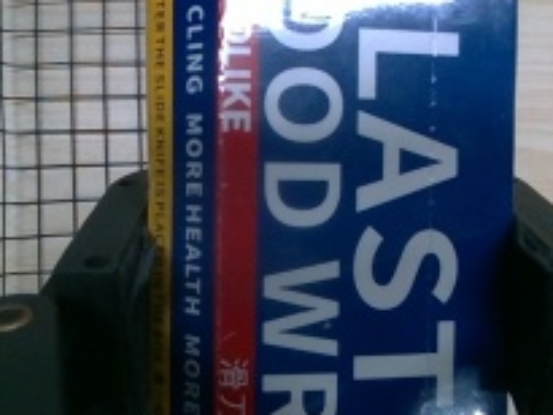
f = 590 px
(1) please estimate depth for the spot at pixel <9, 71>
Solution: 21.5 centimeters
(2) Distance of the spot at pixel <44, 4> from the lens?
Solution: 21.6 centimeters
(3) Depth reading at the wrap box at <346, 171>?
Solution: 7.7 centimeters
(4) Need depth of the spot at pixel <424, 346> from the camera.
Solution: 8.0 centimeters
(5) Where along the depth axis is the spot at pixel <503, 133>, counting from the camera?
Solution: 8.1 centimeters
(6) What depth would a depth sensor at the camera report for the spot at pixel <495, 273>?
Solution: 8.2 centimeters
